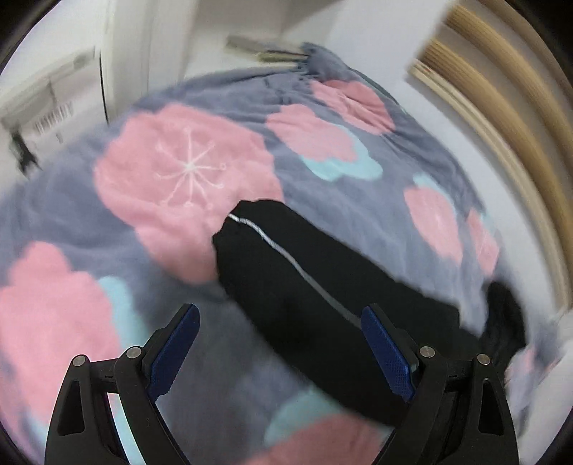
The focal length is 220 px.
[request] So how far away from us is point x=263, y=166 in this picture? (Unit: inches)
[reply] 12.2 in
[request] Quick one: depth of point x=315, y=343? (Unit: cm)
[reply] 20.4 cm
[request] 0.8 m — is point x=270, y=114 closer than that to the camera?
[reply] Yes
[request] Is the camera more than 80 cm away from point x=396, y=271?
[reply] No
